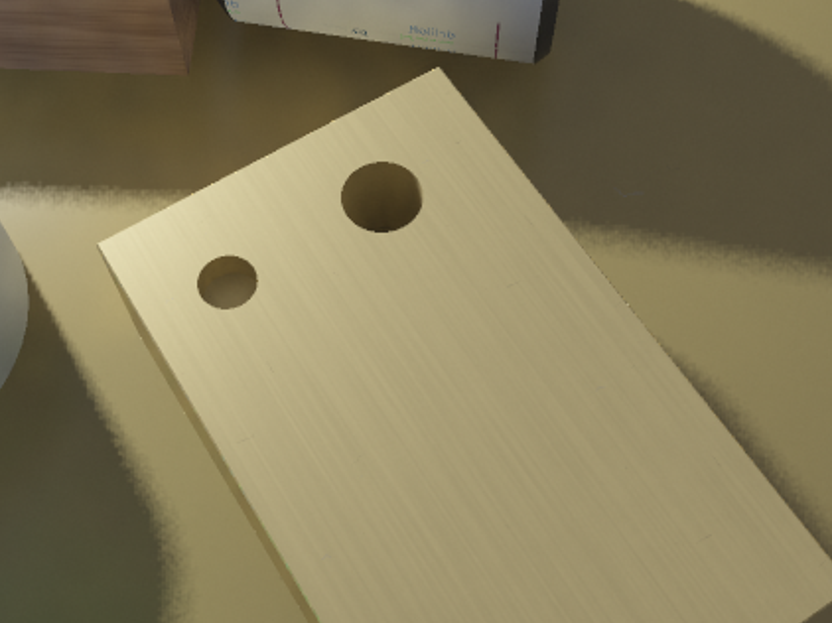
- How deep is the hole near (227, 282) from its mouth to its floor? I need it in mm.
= 10
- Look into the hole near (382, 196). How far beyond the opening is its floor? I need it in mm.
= 36
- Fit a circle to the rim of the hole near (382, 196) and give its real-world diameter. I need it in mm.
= 22
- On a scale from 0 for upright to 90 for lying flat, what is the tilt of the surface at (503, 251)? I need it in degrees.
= 90
